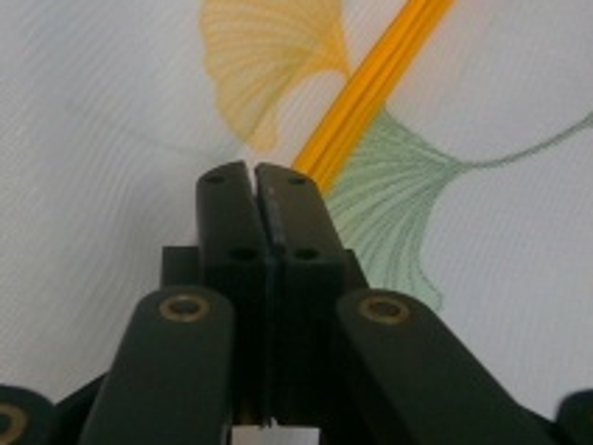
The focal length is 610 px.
Which object, the spot at pixel 264,312 or the spot at pixel 387,68, has more distance to the camera? The spot at pixel 387,68.
Is the orange strip seen at 415,23 nearer the camera than the spot at pixel 250,270 is? No.
please estimate depth for the spot at pixel 325,110
Use inches. Around 5.1 inches.
